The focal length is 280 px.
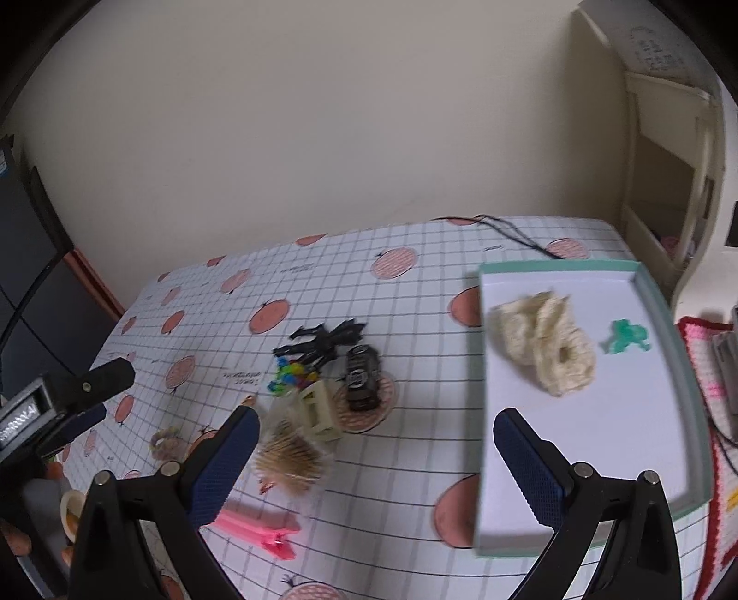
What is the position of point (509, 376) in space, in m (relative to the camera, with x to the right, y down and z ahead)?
(0.124, 0.047, 0.238)

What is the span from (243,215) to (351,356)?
52.6 cm

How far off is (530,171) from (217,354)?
0.603 meters

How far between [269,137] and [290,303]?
0.349 m

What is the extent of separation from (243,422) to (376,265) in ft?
1.138

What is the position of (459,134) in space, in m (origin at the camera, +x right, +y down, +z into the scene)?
(0.143, -0.324, 0.384)

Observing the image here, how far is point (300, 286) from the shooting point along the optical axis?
0.428 metres

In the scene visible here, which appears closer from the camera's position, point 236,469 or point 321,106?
point 236,469

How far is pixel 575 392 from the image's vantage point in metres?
0.205

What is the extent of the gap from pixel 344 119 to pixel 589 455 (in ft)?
1.876

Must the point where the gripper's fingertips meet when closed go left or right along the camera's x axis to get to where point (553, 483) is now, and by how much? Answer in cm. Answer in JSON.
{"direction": "right", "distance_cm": 4.9}

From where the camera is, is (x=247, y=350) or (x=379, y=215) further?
(x=379, y=215)

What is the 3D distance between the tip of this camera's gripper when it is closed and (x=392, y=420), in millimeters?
129

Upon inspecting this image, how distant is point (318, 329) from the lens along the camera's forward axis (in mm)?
311

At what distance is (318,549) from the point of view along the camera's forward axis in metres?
0.179

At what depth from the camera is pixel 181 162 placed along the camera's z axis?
496 mm

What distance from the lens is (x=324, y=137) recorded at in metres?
0.433

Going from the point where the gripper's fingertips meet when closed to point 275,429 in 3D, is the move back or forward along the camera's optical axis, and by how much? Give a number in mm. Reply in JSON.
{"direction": "forward", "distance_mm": 82}

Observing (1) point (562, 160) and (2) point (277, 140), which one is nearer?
(1) point (562, 160)

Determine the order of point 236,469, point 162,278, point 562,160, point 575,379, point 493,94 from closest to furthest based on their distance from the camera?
point 236,469
point 575,379
point 493,94
point 562,160
point 162,278

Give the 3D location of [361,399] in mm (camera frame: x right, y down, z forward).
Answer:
(-12, 66, 249)

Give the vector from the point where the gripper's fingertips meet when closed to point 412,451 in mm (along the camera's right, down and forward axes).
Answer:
(31, 70, 94)

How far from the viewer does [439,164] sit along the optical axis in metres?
0.436

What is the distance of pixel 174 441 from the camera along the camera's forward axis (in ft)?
0.927

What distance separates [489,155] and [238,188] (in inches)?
20.95

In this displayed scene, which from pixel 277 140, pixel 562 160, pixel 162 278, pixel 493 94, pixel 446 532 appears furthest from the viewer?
pixel 162 278

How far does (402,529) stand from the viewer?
180mm
